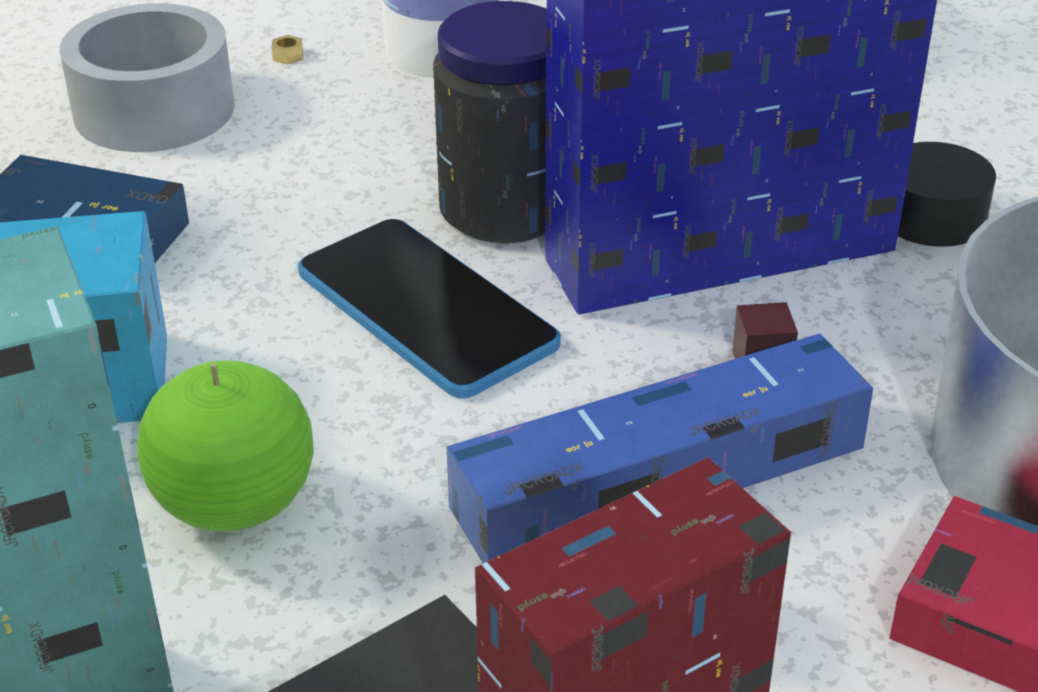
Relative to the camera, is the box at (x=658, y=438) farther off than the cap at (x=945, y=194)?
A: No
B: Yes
A
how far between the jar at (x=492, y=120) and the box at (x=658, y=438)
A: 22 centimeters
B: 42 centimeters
A
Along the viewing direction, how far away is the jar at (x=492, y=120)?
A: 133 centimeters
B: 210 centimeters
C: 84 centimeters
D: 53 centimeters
C
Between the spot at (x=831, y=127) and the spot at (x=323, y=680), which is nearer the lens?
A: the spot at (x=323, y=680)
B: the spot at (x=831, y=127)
A
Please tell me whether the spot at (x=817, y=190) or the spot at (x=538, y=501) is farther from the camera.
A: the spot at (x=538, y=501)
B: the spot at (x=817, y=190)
B
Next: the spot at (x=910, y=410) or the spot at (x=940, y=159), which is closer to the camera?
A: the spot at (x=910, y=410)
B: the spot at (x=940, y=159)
A
